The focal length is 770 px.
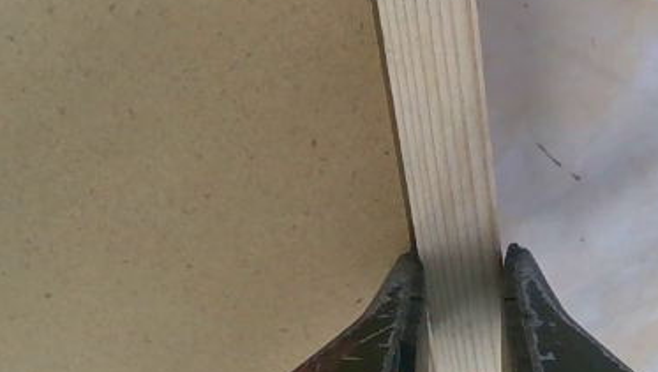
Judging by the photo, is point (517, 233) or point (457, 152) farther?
point (517, 233)

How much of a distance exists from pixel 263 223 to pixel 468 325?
46 mm

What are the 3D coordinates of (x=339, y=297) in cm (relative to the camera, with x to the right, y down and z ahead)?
(0.3, 2.3, 16.1)

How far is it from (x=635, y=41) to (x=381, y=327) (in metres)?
0.07

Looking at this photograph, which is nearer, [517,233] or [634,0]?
[634,0]

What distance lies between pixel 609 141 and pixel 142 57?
88 mm

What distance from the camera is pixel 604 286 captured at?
0.16 meters

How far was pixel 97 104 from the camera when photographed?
143mm

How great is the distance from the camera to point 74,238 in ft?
0.52

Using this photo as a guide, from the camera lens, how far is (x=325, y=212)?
152 millimetres

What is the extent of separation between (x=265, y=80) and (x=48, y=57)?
0.117ft

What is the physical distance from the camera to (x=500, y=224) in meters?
0.16

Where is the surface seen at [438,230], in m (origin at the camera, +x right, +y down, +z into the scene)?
(0.021, 0.008, 0.145)

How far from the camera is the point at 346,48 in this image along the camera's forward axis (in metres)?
0.14

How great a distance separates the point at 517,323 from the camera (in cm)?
10.2

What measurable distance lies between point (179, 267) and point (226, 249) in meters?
0.01

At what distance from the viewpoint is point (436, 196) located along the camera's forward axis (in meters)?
0.14

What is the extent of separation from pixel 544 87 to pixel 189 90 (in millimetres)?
65

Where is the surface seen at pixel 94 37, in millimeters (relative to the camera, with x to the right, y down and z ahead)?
(-38, -25, 137)

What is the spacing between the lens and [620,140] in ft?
0.48
